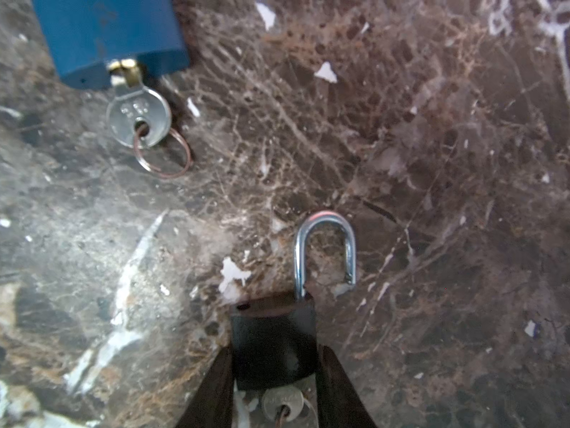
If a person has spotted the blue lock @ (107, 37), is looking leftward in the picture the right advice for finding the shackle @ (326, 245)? no
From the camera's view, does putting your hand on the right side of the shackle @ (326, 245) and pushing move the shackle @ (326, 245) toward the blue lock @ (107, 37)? yes
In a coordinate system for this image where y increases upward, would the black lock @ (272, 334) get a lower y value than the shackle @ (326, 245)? yes
